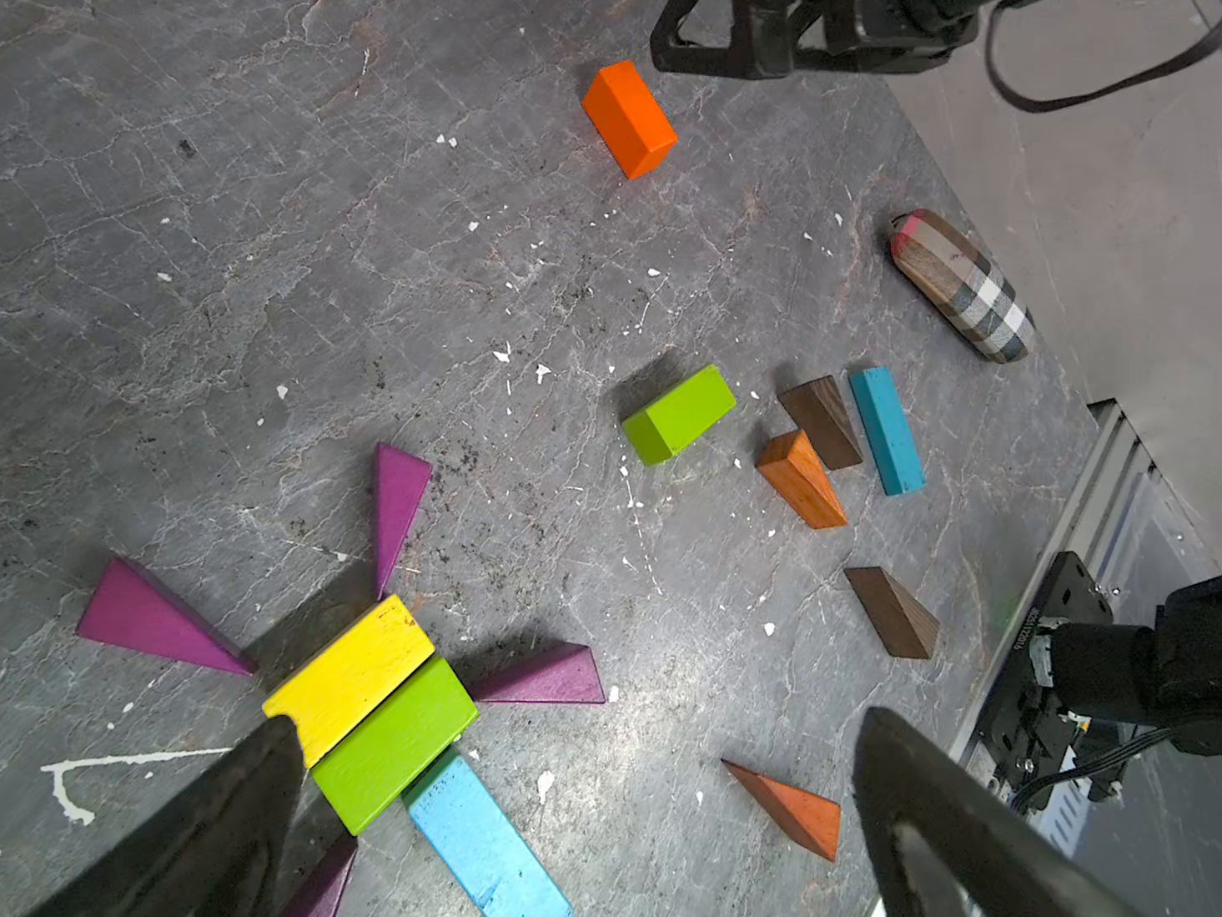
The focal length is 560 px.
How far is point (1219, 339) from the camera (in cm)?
50.8
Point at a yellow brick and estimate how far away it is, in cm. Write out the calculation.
Position in the image: (327, 697)
Opposite edges: (324, 649), (374, 707)
Span in the image = sqrt((374 - 324)^2 + (707 - 649)^2) = 77 px
Real span ≈ 2.9 cm
Depth = focal length * real span / span in the image = 560 * 2.9 / 77 = 21.1 cm
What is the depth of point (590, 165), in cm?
36.9
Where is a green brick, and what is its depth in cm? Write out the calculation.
Position in the image: (366, 771)
Opposite edges: (367, 715), (421, 772)
Span in the image = sqrt((421 - 367)^2 + (772 - 715)^2) = 79 px
Real span ≈ 3.0 cm
Depth = focal length * real span / span in the image = 560 * 3.0 / 79 = 21.3 cm
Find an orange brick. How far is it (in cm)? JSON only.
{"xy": [627, 117], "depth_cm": 35.5}
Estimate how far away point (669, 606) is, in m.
0.317
